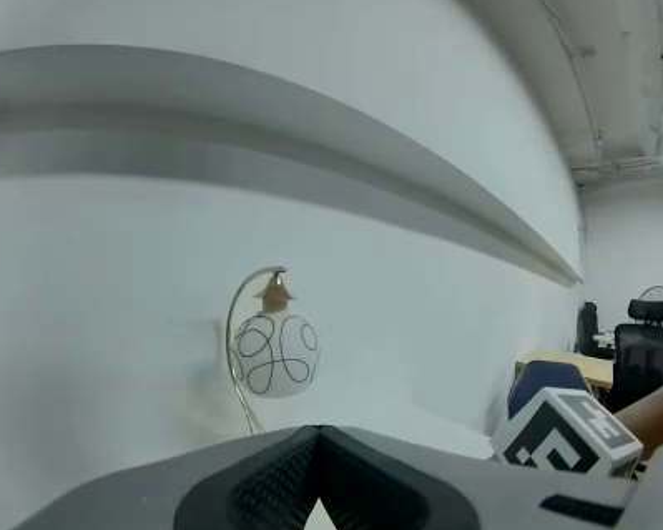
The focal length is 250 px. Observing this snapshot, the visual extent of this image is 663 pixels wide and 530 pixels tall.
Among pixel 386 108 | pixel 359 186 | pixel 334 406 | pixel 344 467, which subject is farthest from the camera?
pixel 359 186

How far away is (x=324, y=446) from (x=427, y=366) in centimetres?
85.6

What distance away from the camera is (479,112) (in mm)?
835

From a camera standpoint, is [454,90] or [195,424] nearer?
[195,424]

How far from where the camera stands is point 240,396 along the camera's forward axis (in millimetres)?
448

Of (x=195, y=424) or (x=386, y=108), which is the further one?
(x=386, y=108)

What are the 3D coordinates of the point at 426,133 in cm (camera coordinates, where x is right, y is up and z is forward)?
(23.6, 33.4, 59.4)

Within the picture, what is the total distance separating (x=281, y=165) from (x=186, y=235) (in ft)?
0.853

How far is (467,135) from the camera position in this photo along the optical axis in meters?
0.737

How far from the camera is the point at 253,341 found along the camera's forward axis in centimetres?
30.3

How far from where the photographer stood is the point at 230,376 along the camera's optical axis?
0.453 m

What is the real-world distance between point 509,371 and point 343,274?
1.447 meters

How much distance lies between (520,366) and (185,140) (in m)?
1.989

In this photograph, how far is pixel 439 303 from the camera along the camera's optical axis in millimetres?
860

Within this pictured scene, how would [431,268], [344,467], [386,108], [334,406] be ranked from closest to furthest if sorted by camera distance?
[344,467]
[386,108]
[334,406]
[431,268]

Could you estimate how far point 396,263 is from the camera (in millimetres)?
740

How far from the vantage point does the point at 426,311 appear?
2.670 ft

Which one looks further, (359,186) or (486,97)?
(486,97)

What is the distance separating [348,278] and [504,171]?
2.708 feet

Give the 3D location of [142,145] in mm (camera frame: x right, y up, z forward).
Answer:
(-353, 242, 395)

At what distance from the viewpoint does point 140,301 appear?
0.377m

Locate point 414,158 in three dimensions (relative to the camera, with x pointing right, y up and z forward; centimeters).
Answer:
(22.0, 28.7, 64.7)

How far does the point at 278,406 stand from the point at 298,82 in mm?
652
